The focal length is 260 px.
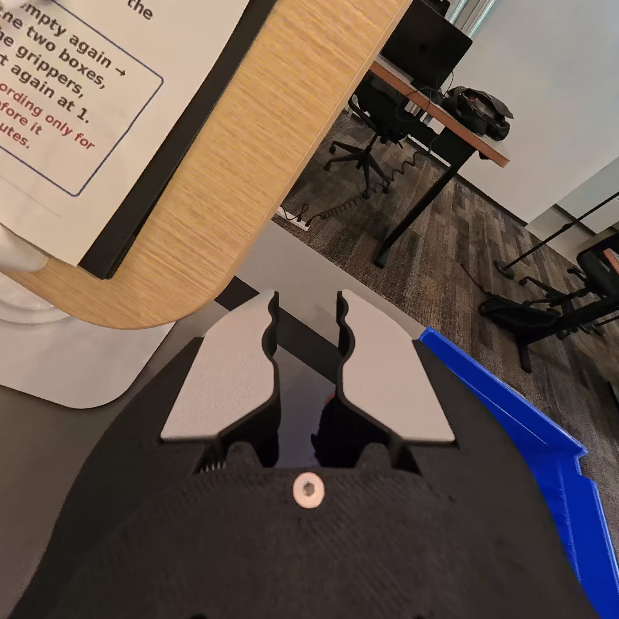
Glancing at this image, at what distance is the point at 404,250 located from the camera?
2045mm

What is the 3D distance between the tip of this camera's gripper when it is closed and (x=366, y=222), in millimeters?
2045

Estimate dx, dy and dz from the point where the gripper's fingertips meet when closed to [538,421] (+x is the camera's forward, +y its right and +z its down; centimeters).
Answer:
(13.5, 24.7, 12.9)

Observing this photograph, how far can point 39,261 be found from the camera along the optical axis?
0.099 metres

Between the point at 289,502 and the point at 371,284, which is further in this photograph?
the point at 371,284

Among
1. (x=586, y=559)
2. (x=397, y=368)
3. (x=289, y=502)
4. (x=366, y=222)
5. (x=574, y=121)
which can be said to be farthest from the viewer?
(x=574, y=121)

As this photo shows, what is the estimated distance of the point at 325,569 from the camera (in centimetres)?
4.0

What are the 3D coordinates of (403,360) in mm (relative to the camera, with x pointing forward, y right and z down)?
(85, 31, 17)

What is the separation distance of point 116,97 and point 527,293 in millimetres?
3364

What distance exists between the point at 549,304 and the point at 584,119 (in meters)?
2.229

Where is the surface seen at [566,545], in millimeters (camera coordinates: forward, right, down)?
(233, 231, 212)

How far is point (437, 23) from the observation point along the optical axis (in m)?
1.024

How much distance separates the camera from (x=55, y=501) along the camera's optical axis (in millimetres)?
176

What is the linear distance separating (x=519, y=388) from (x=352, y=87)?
7.167 feet

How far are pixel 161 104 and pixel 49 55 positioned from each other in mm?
41

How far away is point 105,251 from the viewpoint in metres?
0.096

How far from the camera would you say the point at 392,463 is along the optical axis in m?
0.066

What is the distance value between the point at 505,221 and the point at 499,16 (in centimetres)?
214.9

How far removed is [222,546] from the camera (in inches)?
1.67

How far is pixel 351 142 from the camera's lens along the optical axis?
111.03 inches

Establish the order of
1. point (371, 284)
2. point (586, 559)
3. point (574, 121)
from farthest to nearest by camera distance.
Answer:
point (574, 121)
point (371, 284)
point (586, 559)

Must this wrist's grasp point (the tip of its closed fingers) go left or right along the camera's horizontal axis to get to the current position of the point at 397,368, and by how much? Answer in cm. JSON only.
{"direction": "right", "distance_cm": 2.8}

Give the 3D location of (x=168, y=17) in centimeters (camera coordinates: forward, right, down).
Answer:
(9.1, -4.9, -10.2)

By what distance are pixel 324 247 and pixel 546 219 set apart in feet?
13.457

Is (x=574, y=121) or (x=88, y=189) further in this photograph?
(x=574, y=121)

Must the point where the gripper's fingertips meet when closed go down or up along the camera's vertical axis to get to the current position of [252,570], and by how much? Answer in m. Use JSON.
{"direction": "down", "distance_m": 0.049}

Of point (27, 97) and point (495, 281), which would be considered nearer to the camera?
point (27, 97)
